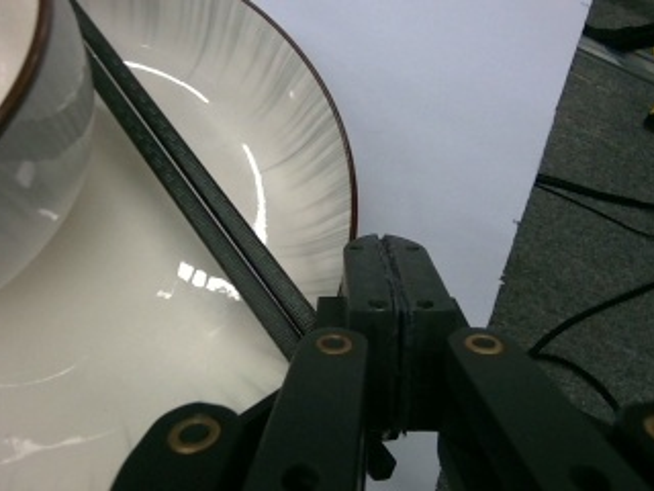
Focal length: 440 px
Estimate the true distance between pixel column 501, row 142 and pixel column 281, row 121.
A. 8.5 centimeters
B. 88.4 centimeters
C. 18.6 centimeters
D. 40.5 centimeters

A

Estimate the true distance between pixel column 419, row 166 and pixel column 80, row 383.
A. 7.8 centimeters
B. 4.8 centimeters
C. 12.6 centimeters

C

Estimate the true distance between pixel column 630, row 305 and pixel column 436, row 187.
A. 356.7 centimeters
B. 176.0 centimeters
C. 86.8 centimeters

C

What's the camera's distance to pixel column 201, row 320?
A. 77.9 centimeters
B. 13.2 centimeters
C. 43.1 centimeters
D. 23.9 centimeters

B

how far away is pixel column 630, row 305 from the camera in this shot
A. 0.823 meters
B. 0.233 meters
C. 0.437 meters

A

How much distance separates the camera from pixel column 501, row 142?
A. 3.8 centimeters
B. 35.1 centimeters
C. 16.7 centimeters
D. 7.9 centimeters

C

